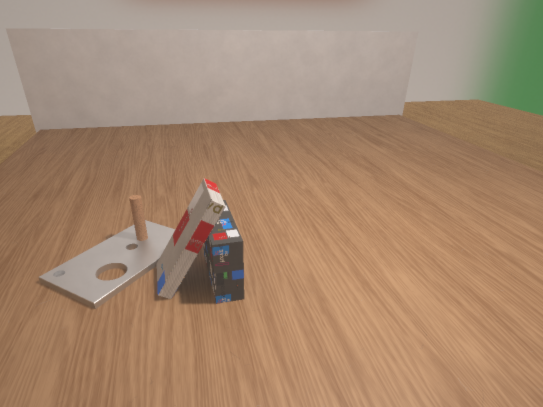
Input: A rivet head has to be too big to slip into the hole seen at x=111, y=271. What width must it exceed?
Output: 3.6 centimeters.
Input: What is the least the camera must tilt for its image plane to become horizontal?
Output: 65 deg.
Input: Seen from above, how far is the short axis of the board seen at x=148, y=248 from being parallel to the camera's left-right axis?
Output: 27 deg.
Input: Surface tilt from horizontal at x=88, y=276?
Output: 0 deg.
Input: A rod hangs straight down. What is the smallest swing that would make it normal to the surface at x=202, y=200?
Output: 58 deg.
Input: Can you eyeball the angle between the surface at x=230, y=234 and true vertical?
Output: 90 deg.
